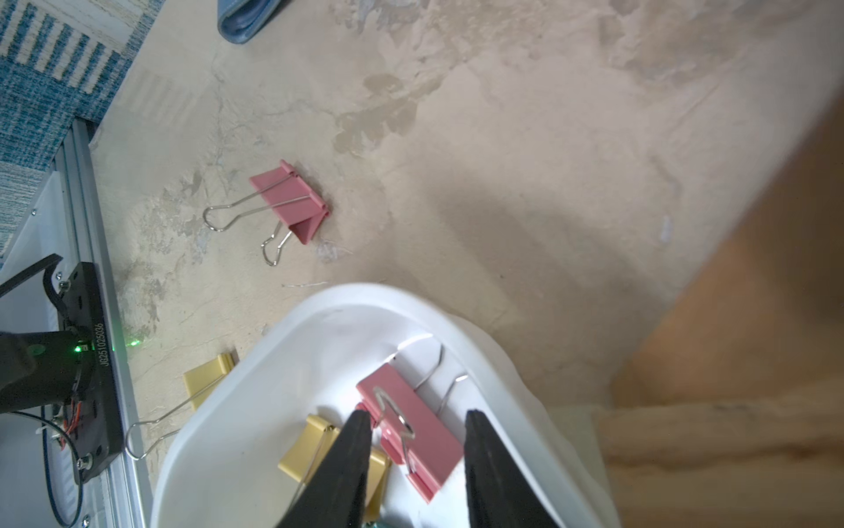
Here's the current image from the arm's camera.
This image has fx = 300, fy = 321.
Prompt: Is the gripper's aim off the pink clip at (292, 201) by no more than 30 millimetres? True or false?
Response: False.

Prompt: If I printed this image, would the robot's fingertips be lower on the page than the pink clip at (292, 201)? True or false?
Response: True.

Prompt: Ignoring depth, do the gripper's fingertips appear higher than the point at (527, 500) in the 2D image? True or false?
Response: True.

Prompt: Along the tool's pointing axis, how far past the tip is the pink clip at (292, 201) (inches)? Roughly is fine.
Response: 4 inches.

